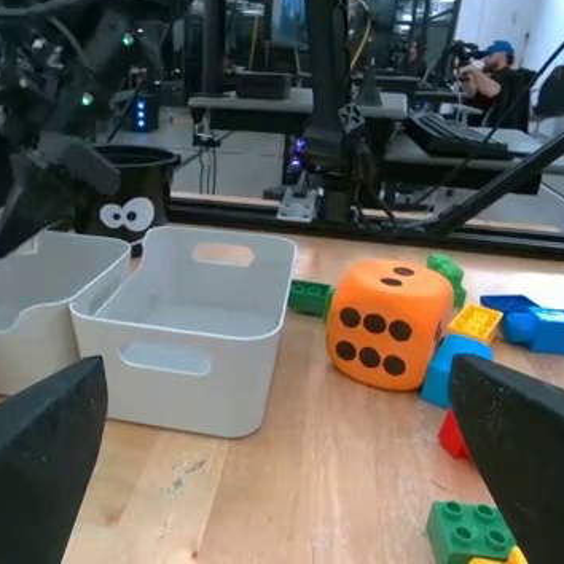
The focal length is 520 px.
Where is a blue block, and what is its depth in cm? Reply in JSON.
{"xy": [561, 327], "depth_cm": 45.0}
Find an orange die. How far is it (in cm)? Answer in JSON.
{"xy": [391, 306], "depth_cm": 37.6}
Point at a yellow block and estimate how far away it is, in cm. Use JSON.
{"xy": [475, 324], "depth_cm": 44.0}
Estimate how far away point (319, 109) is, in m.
0.672
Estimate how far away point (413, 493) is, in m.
0.309
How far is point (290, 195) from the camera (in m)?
0.832
